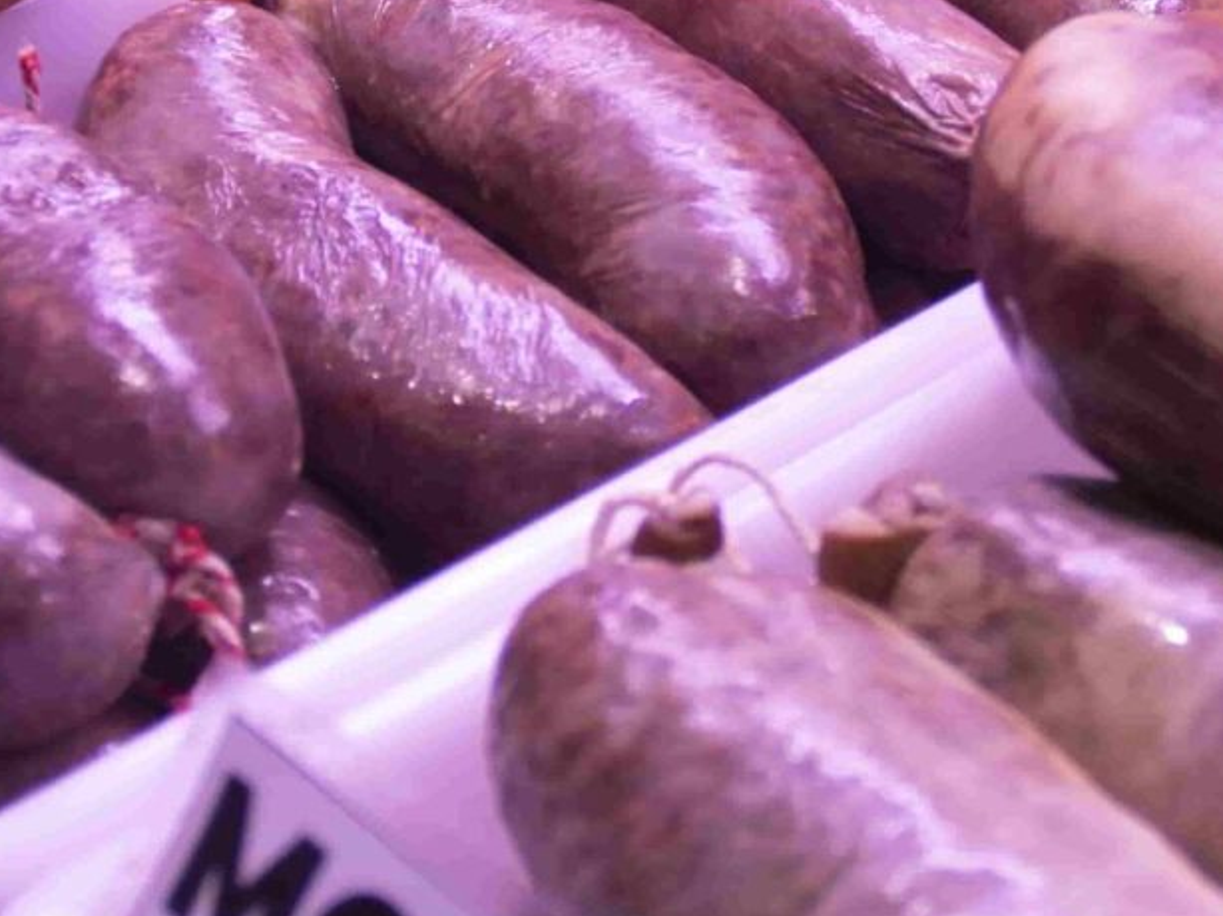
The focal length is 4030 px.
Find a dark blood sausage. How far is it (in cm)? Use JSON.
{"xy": [377, 293], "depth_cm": 86.6}
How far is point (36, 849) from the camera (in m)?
0.76
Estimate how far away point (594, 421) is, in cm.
84.4
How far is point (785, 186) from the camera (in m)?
0.90
